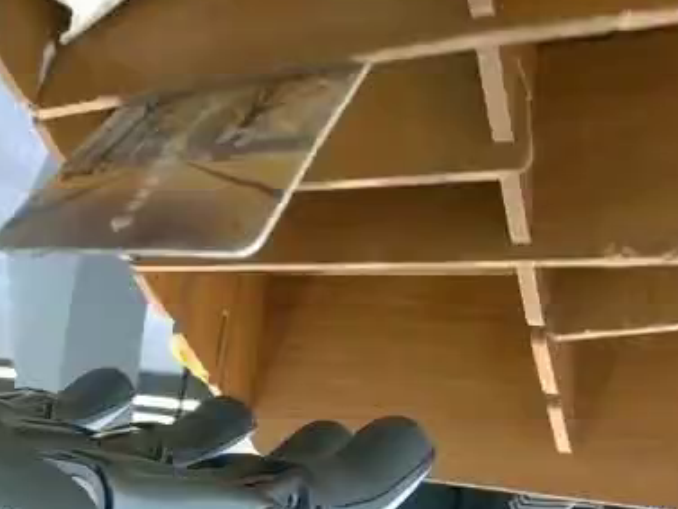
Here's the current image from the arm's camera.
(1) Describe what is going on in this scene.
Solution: A dark robotic hand is in front of a brown wooden shelf unit with several compartments, seen at a tilt. A thin, glossy sheet with a picture and rounded corners sticks out from the shelf on the left. Pale blue-grey surfaces can be seen in the background.
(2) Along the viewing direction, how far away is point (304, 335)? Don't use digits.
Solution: Twenty-six centimetres.
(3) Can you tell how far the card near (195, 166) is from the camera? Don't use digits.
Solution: Thirteen centimetres.
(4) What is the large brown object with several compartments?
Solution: A wooden shelf unit
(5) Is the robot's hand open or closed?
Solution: The hand is open, with its fingers extended.
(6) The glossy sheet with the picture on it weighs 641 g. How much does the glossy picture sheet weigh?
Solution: 641 g
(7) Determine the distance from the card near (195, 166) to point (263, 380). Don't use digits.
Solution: Fourteen centimetres.
